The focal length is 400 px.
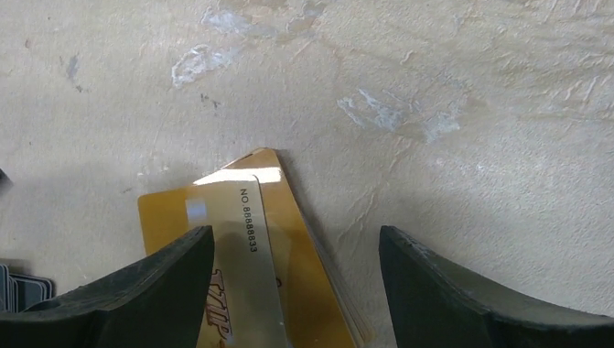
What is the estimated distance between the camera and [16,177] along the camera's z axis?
0.188 metres

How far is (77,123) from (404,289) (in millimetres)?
160

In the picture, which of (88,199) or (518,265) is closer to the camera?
(518,265)

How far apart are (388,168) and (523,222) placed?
5.2 centimetres

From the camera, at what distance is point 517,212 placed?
0.144 m

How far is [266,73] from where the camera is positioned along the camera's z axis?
0.162 meters

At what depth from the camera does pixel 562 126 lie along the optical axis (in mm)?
141

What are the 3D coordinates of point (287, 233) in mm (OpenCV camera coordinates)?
(-7, 23, 152)

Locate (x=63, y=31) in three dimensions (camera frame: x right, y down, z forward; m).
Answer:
(-0.114, -0.066, 0.181)

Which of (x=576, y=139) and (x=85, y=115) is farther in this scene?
(x=85, y=115)

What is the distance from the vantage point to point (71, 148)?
0.181 meters

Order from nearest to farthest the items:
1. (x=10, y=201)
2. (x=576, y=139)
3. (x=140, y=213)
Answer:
(x=576, y=139) < (x=140, y=213) < (x=10, y=201)

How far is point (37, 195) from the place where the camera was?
0.186 meters

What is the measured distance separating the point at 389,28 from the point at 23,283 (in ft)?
0.652

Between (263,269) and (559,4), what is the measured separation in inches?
5.68

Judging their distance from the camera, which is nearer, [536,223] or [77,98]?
[536,223]

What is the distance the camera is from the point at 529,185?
143 millimetres

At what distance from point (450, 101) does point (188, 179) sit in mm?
111

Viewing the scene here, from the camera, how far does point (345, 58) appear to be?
155 millimetres

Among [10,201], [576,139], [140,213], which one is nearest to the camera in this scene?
[576,139]

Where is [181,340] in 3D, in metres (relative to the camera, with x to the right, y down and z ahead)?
(-0.034, 0.045, 0.108)

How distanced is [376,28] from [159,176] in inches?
4.30

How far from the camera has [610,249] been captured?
13.8 cm
